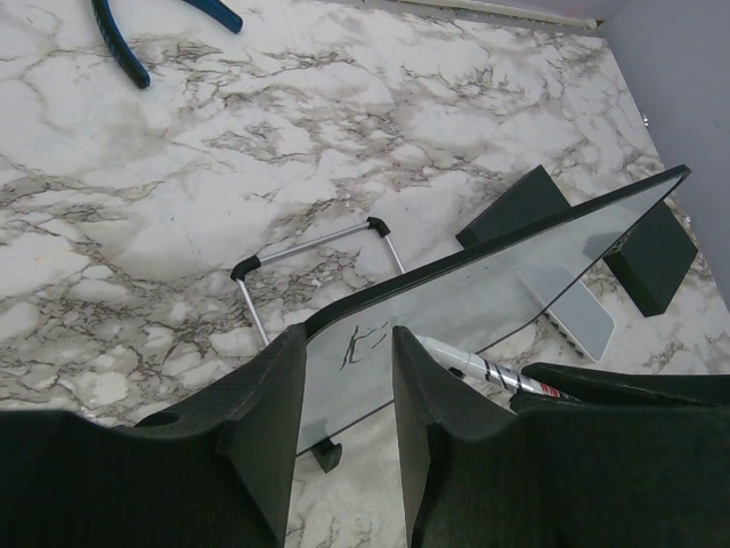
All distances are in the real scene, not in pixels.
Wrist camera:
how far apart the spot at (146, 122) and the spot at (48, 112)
Somewhere around 66 mm.

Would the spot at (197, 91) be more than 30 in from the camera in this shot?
no

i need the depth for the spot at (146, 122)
The camera is 358 mm from the spot at (146, 122).

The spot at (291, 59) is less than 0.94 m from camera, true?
yes

